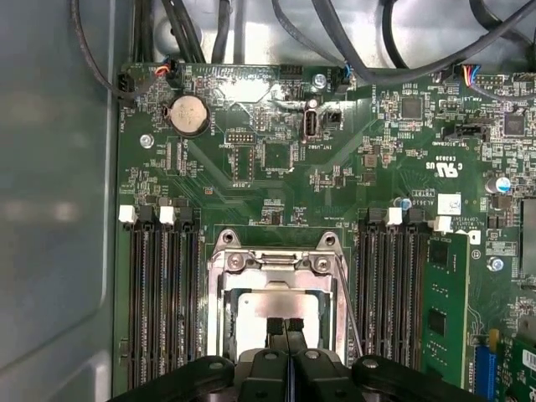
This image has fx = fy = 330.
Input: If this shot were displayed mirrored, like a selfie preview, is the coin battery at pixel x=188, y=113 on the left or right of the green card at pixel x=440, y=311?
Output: right
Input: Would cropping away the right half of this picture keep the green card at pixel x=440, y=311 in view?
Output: no
